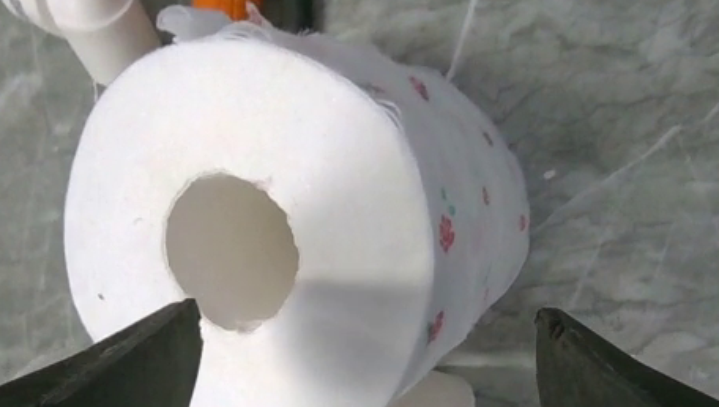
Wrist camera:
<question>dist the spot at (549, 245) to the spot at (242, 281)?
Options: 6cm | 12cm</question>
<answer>12cm</answer>
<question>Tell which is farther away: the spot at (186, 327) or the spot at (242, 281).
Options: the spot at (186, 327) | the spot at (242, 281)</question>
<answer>the spot at (242, 281)</answer>
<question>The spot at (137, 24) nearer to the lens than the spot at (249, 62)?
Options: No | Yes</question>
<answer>No</answer>
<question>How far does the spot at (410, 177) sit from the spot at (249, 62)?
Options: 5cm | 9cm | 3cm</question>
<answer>5cm</answer>
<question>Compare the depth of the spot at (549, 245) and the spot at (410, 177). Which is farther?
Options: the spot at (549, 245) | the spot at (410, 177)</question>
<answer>the spot at (549, 245)</answer>
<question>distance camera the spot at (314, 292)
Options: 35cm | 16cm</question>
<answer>16cm</answer>
